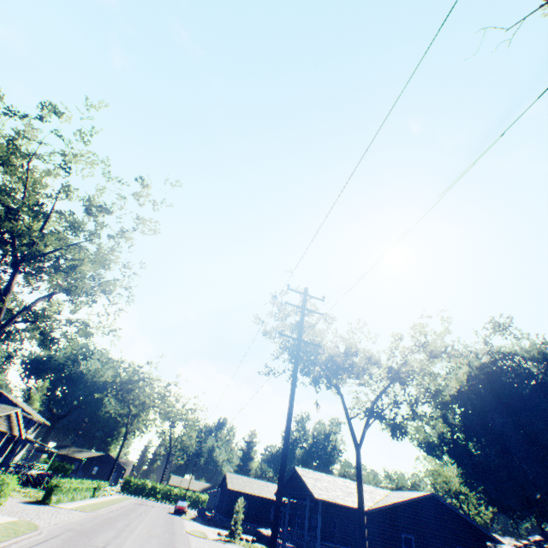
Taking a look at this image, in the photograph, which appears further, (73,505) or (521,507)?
(521,507)

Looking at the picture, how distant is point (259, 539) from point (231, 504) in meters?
11.7

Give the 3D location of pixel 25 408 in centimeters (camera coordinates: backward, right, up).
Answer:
(-4694, -4261, -2296)

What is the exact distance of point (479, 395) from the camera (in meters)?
33.3

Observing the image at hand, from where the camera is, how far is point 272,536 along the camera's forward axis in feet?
26.8

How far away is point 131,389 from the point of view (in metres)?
55.2

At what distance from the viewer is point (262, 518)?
42.1 metres

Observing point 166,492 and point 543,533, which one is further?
point 166,492

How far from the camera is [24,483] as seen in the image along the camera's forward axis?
32.7 meters

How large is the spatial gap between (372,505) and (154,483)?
63963 mm

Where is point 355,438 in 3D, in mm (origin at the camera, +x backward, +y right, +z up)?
(-19062, 5689, -11467)

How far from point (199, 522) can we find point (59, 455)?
59347 mm

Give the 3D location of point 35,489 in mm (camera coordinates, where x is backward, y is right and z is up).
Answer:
(-32938, -28666, -25887)

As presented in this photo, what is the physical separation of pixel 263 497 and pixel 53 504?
29264 millimetres

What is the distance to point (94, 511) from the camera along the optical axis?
2617 cm

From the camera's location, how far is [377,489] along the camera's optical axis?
27078mm

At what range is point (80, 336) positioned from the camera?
78.5 feet

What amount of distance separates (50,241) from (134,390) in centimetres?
4752

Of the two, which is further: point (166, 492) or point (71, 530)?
point (166, 492)

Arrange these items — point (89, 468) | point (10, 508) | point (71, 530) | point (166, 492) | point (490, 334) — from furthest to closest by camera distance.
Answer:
point (89, 468)
point (166, 492)
point (490, 334)
point (10, 508)
point (71, 530)

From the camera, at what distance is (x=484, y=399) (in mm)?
32844

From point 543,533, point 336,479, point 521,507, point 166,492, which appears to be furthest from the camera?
point 166,492

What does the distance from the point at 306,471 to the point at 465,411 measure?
21.2 meters
